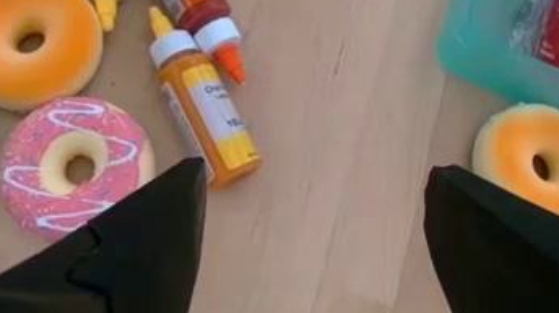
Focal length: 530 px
Q: If the gripper must move away from the orange donut located at (538, 159), should it shift left or right in this view?
A: left
Q: From the camera's view, to catch the pink donut located at (77, 162) before it topples sideways into the orange donut located at (538, 159), put the support on its right or left side?
A: right
